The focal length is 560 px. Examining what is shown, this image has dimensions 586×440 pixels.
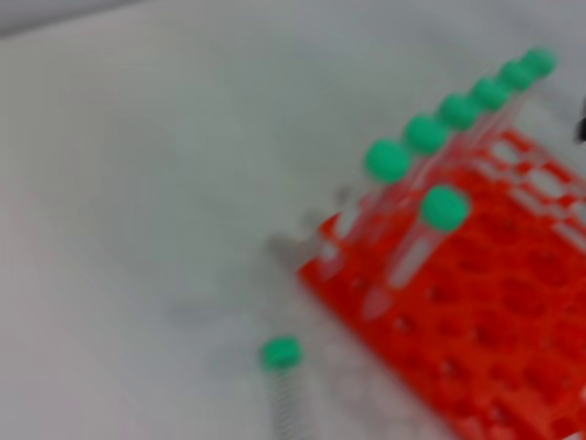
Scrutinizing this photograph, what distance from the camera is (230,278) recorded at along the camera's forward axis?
0.335 metres

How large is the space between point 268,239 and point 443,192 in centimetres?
13.7

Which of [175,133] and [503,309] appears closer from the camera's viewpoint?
[503,309]

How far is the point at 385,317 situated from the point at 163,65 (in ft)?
0.874

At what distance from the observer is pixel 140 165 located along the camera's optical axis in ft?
1.219

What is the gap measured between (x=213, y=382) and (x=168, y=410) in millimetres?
27

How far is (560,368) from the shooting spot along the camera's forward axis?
0.300 metres

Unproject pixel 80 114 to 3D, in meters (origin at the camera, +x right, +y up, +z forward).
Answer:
(-0.142, 0.074, 0.385)

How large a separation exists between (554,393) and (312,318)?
0.439 feet

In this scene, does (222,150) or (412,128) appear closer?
(412,128)

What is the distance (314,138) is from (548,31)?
409mm

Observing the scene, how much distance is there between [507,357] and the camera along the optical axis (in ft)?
0.984

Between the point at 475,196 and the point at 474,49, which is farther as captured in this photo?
the point at 474,49

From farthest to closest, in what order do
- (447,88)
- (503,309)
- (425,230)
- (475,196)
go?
(447,88), (475,196), (503,309), (425,230)

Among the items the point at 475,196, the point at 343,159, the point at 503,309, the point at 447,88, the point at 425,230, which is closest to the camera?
the point at 425,230

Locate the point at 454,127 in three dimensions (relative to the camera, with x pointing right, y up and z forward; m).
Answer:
(0.092, 0.052, 0.307)

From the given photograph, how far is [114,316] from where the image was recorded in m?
0.301

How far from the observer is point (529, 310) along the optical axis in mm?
318

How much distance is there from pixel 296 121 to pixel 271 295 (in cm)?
16.6

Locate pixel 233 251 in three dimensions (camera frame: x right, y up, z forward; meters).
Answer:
(-0.033, -0.018, 0.348)

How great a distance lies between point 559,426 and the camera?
0.288 metres

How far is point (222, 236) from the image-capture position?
354 millimetres

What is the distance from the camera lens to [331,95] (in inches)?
18.78
